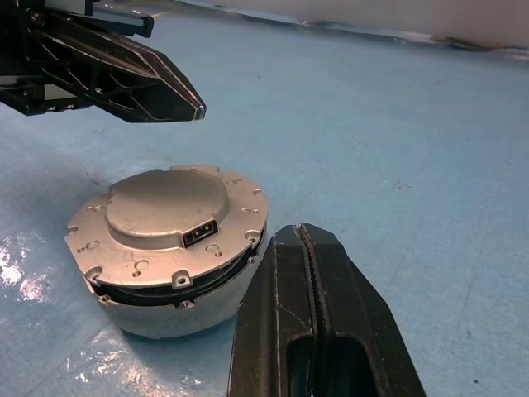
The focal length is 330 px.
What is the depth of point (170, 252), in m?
0.13
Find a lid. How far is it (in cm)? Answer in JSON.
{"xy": [166, 204], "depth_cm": 14.4}
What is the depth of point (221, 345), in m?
0.14
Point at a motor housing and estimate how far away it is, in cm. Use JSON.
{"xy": [178, 310], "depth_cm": 12.4}
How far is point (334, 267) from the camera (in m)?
0.07
